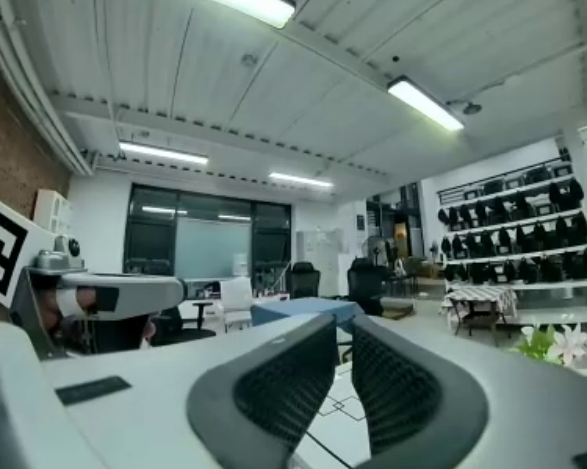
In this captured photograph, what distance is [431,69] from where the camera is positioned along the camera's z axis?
1.671 metres

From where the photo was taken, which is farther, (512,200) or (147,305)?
(512,200)

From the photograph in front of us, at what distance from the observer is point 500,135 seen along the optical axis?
8.249ft

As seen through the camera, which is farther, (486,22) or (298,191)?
(298,191)

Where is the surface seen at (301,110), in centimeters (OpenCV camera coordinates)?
(4.9, -148.0, 259.7)

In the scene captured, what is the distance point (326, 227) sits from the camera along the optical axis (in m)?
5.758

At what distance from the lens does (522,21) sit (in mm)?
837

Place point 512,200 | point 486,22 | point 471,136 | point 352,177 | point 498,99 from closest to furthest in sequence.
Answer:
point 486,22, point 498,99, point 512,200, point 471,136, point 352,177

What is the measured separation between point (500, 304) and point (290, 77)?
10.375ft

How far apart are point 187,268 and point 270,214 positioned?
2204mm

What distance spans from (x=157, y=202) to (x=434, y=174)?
219.87 inches

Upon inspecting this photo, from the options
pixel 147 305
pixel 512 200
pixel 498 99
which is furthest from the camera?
pixel 512 200

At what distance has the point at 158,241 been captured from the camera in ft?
15.450

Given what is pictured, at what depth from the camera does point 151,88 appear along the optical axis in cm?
224.7

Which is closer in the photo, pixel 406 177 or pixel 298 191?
pixel 406 177

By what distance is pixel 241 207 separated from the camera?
5.561m

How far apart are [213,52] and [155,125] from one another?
1.461 metres

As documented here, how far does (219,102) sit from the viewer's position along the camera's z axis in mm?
2529

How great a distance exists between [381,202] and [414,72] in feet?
14.652

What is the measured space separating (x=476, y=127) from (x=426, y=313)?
134.59 inches

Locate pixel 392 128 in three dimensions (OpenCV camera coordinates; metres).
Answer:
(1.325, -1.452, 2.829)

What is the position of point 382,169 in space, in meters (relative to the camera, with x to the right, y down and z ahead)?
(1.767, -1.294, 4.359)

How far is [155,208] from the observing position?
15.565 ft
